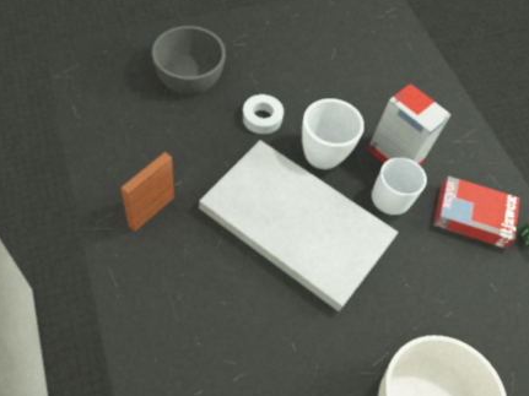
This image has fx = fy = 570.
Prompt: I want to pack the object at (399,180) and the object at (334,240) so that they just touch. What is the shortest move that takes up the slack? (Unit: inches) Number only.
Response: 1.0

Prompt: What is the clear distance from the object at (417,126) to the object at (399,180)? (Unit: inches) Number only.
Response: 0.4

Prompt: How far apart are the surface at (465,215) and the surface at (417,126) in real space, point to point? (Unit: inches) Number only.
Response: 5.4

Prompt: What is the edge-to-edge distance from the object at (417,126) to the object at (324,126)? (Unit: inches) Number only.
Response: 1.1

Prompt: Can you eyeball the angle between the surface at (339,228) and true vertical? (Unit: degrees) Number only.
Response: 90

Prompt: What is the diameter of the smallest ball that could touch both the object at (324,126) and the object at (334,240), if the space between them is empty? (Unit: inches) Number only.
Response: 0.8

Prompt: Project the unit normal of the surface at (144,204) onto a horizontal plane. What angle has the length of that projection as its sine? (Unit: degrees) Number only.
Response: 90

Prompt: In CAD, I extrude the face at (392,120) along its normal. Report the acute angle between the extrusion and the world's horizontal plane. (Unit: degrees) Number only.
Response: 0

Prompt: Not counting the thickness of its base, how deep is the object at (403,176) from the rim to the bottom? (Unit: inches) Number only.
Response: 2.0

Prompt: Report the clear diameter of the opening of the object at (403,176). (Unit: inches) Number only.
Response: 2.2

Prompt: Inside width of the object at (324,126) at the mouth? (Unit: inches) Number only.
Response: 2.9

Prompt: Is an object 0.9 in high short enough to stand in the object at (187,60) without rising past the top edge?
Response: Yes.

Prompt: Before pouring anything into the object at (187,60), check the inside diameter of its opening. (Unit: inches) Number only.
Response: 3.9

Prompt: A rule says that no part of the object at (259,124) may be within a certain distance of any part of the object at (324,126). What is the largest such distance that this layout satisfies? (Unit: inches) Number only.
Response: 1.8

